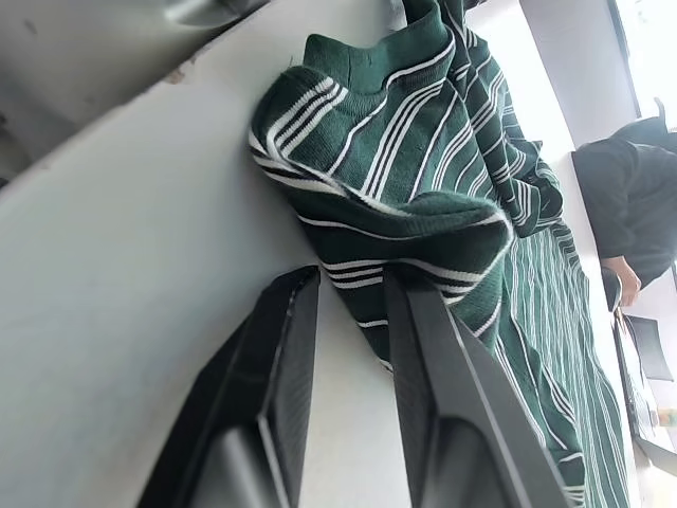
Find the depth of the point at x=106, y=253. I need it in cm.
6.5 cm

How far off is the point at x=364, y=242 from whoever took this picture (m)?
0.095 m

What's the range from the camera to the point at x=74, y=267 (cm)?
6.1 cm

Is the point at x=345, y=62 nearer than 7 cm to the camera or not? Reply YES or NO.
NO

